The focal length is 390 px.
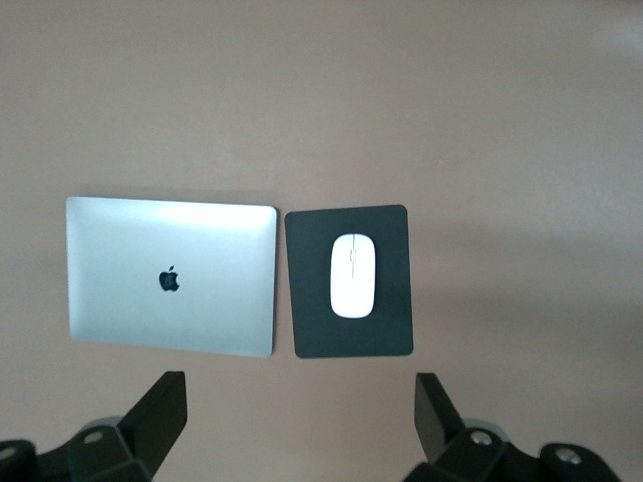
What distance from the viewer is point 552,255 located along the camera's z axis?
50.8 centimetres

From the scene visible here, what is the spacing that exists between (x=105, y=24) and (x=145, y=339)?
443mm

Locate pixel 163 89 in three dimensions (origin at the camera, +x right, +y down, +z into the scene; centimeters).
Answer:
(-22.1, -21.3, 52.8)

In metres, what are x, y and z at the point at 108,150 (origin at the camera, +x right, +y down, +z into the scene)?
(-0.305, -0.134, 0.544)

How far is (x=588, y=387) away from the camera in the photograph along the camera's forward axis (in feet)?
1.71

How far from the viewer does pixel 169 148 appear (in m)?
0.54

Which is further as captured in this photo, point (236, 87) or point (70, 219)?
point (70, 219)

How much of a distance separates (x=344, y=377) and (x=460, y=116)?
38.5 cm

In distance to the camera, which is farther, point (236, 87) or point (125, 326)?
point (125, 326)

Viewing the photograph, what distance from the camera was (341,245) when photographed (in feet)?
1.69

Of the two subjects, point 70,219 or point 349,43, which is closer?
point 349,43

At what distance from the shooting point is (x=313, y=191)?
525 millimetres

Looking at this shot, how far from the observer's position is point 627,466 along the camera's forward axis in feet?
1.74

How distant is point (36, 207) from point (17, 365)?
9.70 inches

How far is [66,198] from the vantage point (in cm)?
55.7

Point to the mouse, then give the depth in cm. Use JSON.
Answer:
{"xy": [351, 276], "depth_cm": 51.5}

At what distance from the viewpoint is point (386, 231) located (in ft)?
1.71

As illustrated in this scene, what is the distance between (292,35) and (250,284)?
0.34 meters
